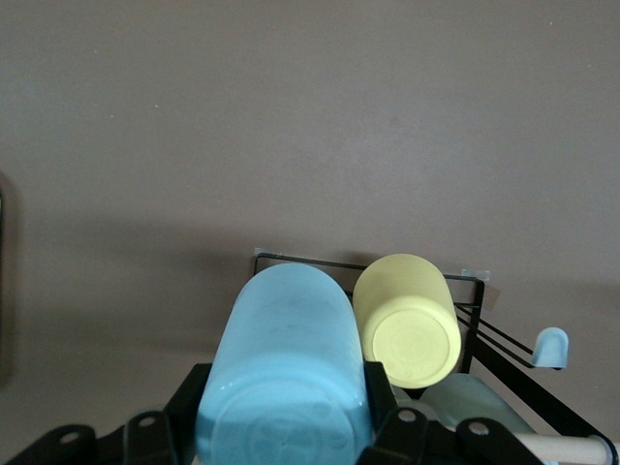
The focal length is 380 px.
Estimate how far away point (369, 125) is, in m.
0.36
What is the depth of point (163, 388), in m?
0.37
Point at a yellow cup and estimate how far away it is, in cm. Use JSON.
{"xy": [403, 309], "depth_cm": 20.7}
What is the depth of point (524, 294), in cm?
39.5
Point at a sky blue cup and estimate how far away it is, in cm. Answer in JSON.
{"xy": [285, 401], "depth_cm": 11.4}
